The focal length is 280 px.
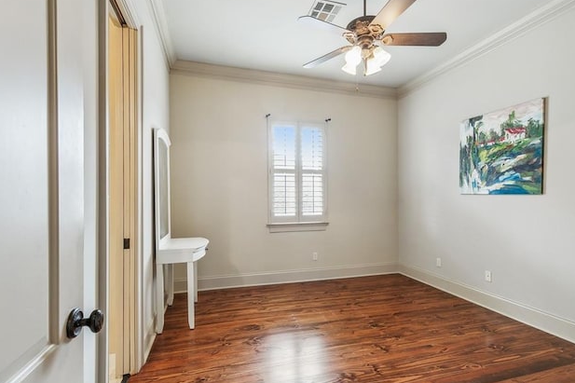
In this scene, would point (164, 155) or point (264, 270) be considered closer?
point (164, 155)

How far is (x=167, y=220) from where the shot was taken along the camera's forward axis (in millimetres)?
2995

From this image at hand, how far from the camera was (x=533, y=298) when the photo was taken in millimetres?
2668

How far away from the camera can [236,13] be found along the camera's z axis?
2.60 meters

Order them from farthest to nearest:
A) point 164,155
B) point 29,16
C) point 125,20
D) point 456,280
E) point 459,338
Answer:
point 456,280, point 164,155, point 459,338, point 125,20, point 29,16

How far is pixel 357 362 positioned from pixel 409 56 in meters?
3.31

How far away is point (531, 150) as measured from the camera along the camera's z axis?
2.63 metres

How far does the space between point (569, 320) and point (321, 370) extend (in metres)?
2.21

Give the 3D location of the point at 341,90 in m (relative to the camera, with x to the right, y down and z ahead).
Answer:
(0.80, -1.50, 4.18)

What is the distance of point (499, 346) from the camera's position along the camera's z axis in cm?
232

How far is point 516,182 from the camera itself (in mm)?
2766

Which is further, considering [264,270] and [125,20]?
[264,270]

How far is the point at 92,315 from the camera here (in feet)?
2.51

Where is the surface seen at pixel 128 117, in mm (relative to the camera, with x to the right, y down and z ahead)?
(-1097, -506, 1930)

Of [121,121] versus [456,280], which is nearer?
[121,121]

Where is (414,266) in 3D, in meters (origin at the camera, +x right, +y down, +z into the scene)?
(1.87, 1.10, 4.13)

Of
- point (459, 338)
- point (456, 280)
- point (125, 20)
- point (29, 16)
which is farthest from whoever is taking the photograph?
point (456, 280)

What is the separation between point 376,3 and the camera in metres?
2.41

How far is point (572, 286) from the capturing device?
7.79 feet

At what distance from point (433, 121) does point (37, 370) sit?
14.0 ft

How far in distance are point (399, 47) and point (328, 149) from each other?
5.04 feet

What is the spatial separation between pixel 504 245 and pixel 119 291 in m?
3.55

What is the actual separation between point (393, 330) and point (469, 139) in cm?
229
